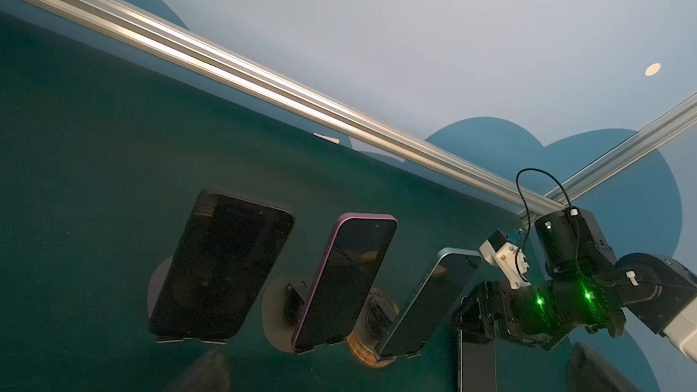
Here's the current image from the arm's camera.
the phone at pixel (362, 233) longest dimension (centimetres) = 14.3
